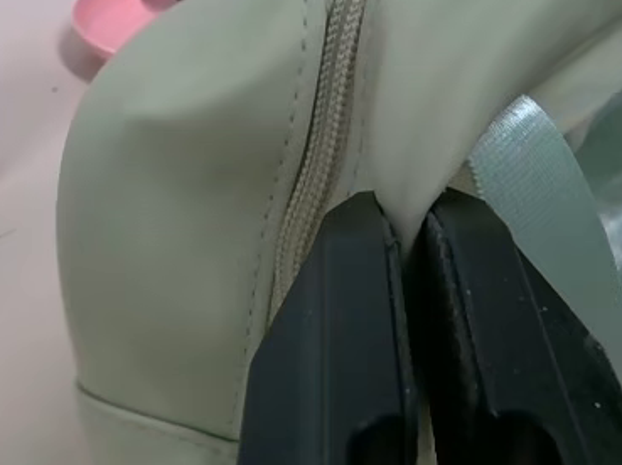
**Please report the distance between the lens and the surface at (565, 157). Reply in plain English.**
Its depth is about 109 mm.

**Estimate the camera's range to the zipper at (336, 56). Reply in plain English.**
Close to 102 mm.

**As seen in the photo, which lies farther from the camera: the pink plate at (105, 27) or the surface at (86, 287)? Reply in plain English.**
Looks like the pink plate at (105, 27).

